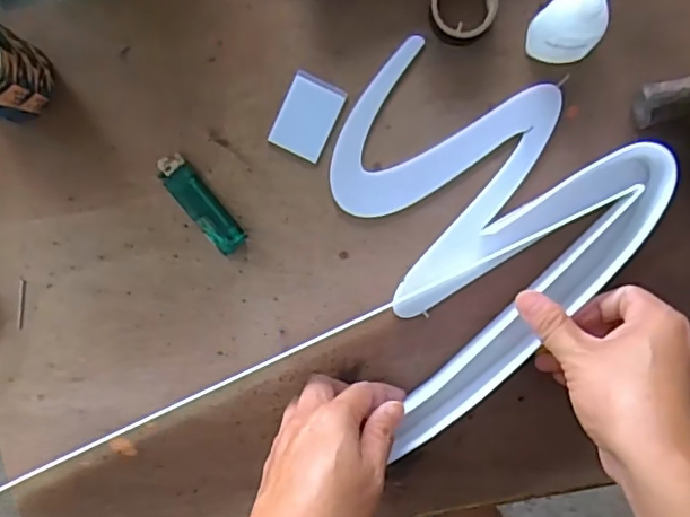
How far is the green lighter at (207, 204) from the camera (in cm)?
46.2
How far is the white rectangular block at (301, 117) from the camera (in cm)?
45.4
